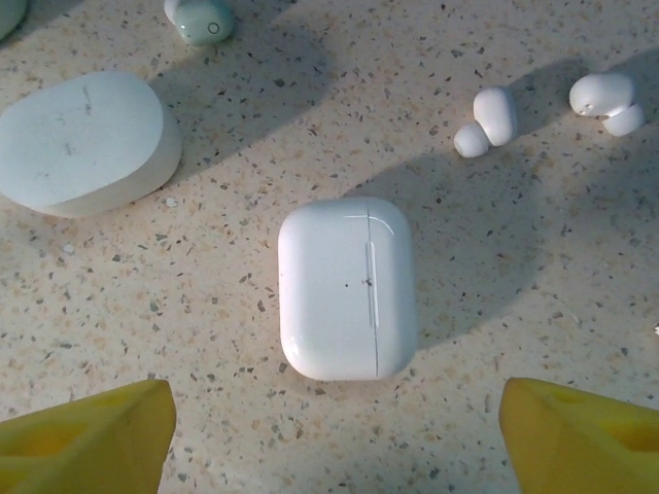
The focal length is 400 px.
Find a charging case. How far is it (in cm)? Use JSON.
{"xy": [348, 288], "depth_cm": 12.4}
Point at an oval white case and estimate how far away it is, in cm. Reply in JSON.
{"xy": [84, 142], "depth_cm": 12.6}
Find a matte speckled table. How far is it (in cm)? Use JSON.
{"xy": [207, 341], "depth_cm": 14.3}
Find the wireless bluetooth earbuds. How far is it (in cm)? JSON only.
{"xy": [488, 119], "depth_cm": 14.1}
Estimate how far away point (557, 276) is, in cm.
14.5
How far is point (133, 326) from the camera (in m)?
0.14
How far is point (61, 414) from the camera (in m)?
0.07
